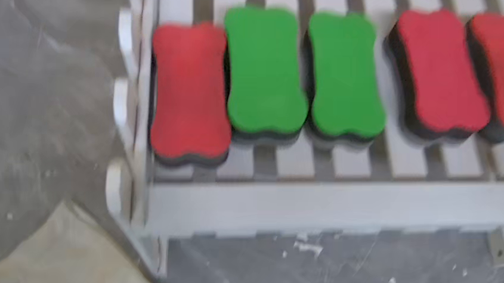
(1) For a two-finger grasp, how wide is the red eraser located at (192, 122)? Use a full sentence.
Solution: Width-wise, the red eraser located at (192, 122) comes in at 1.3 inches.
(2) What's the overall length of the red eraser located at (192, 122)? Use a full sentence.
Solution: The estimate for the length of the red eraser located at (192, 122) is 2.7 inches.
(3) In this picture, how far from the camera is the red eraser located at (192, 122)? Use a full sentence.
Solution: Measured from the camera, the red eraser located at (192, 122) is 7.4 inches away.
